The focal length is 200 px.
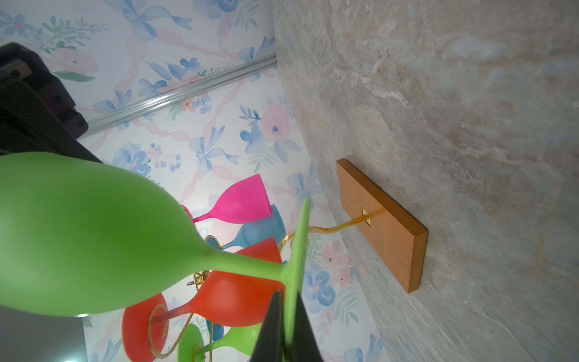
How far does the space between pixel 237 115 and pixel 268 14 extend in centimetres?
32.9

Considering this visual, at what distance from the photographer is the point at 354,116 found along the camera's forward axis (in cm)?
32.5

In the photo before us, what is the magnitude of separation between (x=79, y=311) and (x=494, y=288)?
299 mm

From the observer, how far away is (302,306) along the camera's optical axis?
0.081 metres

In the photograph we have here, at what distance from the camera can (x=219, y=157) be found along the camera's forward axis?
2.565 ft

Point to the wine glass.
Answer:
[93, 231]

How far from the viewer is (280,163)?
0.769 metres

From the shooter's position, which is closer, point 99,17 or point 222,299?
point 222,299

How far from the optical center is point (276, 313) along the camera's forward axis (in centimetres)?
7.7

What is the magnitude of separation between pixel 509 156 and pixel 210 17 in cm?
75.3

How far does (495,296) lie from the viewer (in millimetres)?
183

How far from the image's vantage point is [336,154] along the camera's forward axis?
463 mm

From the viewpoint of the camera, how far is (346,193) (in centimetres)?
42.0

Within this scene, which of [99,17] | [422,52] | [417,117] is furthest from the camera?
[99,17]

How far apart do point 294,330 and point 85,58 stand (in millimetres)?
860

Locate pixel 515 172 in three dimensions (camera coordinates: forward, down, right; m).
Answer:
(0.137, -0.009, 0.156)

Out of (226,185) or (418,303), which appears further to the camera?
(226,185)

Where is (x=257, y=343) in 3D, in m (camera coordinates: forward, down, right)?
(0.064, 0.047, -0.009)
